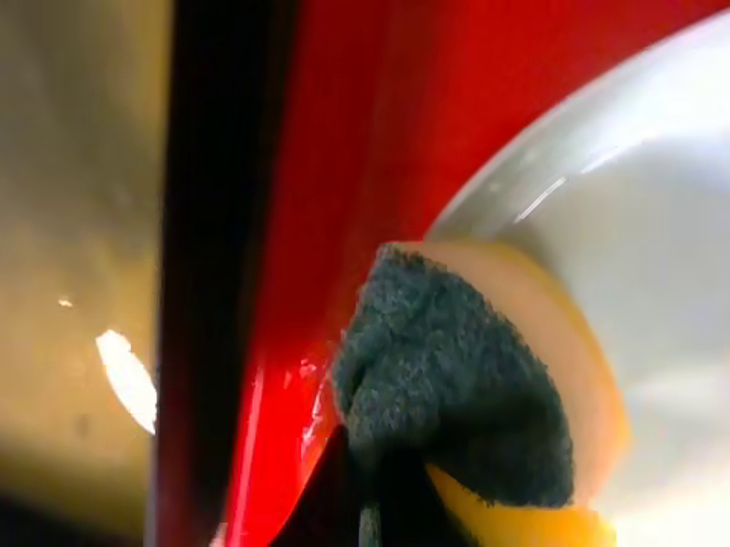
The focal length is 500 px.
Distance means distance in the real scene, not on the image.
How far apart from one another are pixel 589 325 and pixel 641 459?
3.1 centimetres

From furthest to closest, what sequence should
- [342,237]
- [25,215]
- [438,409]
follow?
[25,215] > [342,237] > [438,409]

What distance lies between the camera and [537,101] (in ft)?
0.305

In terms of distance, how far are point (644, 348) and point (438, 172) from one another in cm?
5.4

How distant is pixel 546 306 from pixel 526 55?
0.048 meters

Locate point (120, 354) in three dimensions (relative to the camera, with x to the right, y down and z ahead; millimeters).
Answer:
(-68, 23, 139)

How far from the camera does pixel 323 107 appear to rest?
0.350 feet

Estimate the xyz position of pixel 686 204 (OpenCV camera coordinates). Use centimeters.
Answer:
(6.0, -1.3, 9.0)

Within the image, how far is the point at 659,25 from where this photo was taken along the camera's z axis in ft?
0.279

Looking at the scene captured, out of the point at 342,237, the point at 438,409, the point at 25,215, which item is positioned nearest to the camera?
the point at 438,409

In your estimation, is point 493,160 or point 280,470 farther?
point 280,470

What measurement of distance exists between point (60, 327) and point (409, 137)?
0.374 feet

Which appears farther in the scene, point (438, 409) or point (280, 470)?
point (280, 470)

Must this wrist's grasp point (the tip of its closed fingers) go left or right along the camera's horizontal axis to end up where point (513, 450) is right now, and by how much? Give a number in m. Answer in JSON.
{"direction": "right", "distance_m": 0.025}

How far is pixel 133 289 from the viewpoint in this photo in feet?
0.439

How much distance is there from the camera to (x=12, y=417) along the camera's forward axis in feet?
0.508

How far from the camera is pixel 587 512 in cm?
10.4

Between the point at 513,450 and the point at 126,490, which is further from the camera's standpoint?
the point at 126,490

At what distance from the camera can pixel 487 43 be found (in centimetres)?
9.4

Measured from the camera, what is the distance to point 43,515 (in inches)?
6.26

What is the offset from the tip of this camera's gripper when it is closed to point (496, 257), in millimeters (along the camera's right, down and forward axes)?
(25, -37, 2)

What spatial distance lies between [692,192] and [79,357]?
0.517ft

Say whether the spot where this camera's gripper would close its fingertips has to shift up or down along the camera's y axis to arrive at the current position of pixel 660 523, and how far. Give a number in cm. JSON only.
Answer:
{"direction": "down", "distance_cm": 1.9}

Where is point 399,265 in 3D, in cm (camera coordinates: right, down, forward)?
(0.6, -0.2, 9.2)

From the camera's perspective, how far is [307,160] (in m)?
0.110

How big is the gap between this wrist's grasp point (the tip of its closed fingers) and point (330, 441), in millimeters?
13
